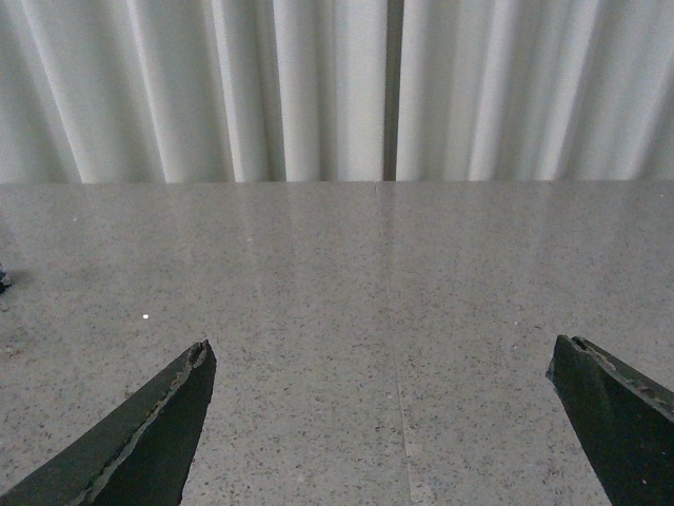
1. Depth check: is the spot at pixel column 544, row 482 in front of the spot at pixel column 541, row 65 from the camera's point of view?
yes
2. Depth check: is the spot at pixel column 557, row 307 in front of the spot at pixel column 145, row 112 from the camera's point of view?
yes
3. Depth check: is the spot at pixel column 647, row 319 in front of the spot at pixel column 591, row 445 from the camera's point of view?
no
4. I'd like the distance from the camera to the spot at pixel column 215, row 438. Measure in millimeters.
272 millimeters
5. Kindly provide the distance between the spot at pixel column 215, row 438 and the spot at pixel column 544, row 482. Measure in millimeters.
204 millimeters
